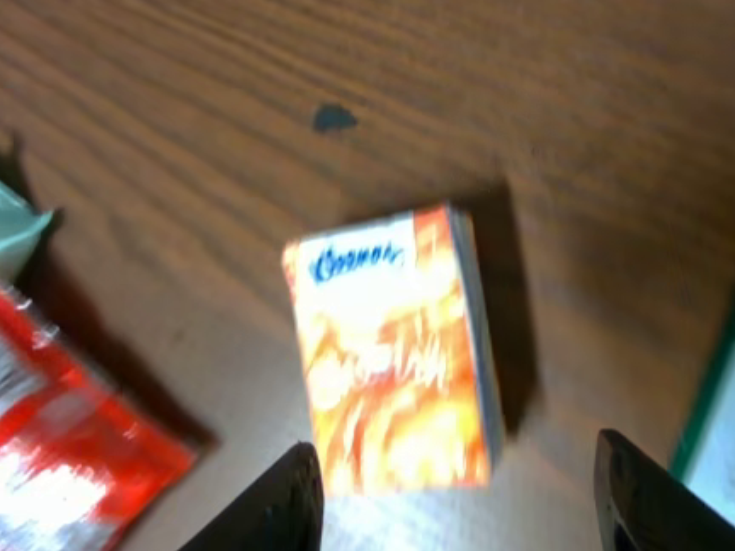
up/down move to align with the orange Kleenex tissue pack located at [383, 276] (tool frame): Up by 1.1cm
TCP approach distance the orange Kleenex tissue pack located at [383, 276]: 6.5cm
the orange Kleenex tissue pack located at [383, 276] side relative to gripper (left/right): Left
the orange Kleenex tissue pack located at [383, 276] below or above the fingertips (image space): Above
